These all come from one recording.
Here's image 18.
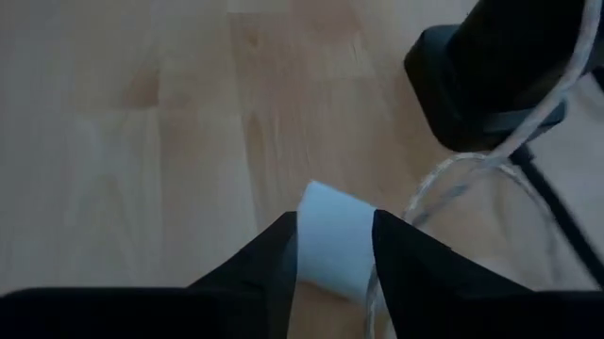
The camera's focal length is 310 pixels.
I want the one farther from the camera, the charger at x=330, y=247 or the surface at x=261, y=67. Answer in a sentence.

The surface at x=261, y=67 is further away.

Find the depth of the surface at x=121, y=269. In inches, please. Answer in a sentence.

It's about 5.1 inches away.

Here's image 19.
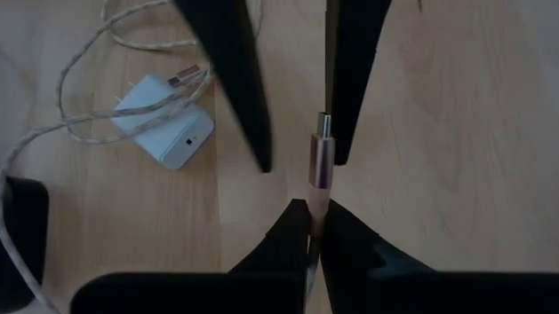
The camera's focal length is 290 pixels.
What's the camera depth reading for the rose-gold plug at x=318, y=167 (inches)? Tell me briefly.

3.6 inches.

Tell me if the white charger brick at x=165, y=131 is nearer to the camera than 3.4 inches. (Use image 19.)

no

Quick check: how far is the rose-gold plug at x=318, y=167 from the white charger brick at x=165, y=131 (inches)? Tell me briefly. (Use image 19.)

roughly 4.2 inches

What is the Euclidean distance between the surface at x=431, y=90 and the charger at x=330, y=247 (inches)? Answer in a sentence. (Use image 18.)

They're about 4.5 inches apart.

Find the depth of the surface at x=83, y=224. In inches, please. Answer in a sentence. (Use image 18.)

The camera is 5.3 inches from the surface at x=83, y=224.

